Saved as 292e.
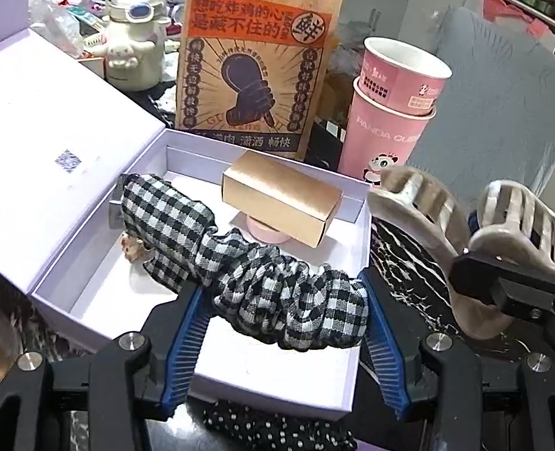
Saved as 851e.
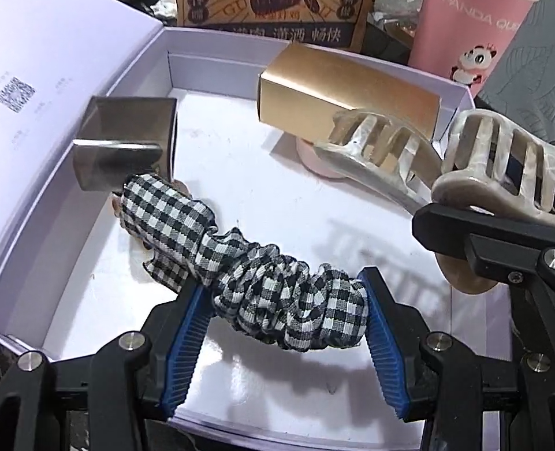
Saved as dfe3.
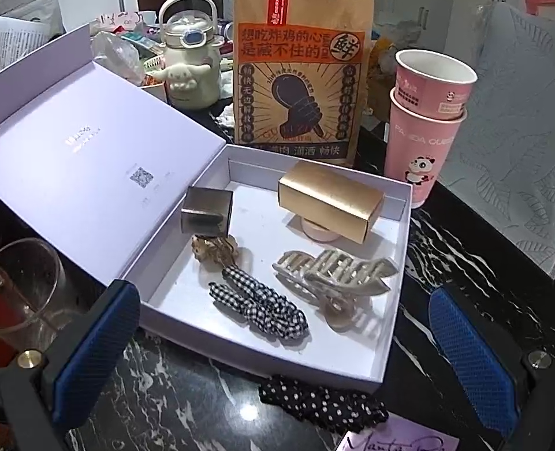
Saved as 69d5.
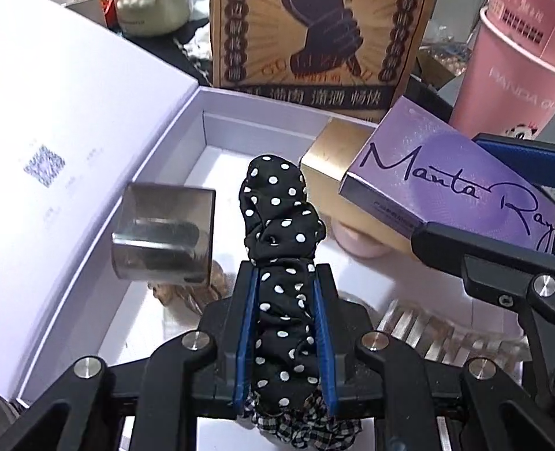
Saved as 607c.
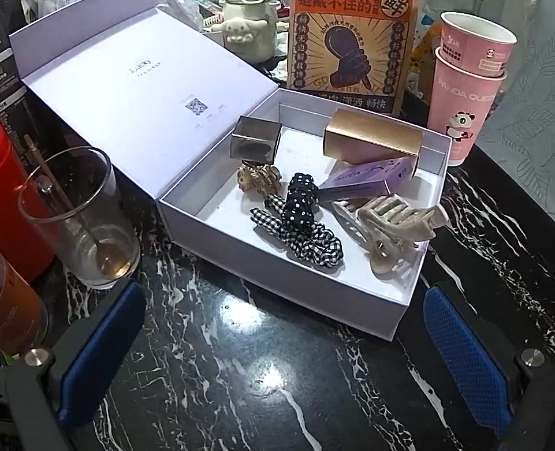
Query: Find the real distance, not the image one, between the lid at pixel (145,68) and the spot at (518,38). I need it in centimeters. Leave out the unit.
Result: 172.5
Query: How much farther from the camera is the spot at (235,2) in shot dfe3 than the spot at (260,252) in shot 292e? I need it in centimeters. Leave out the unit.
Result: 19.1
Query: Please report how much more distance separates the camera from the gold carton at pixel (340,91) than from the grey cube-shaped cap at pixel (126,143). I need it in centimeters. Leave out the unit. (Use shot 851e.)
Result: 4.4
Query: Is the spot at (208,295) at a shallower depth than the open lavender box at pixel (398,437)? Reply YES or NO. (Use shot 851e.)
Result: YES.
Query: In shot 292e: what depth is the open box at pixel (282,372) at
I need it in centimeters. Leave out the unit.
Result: 25.7
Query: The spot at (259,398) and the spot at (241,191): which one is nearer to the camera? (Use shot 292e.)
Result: spot at (259,398)
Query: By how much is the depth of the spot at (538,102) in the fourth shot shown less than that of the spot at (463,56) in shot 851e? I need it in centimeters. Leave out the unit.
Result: 3.2
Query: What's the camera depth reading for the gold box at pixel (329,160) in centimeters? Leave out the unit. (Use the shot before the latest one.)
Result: 18.7
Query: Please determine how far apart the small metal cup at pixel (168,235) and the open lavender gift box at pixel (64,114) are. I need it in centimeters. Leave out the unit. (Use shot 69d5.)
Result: 10.4
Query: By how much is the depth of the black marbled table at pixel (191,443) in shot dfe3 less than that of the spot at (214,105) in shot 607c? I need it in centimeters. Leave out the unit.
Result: 12.5
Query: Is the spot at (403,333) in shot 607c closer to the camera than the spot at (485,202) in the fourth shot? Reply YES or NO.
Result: NO.
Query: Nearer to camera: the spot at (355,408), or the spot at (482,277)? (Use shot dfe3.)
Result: spot at (355,408)
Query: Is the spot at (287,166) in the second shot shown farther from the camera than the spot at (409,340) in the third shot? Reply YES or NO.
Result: NO.
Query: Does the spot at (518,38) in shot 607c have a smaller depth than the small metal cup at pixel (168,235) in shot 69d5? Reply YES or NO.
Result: NO.
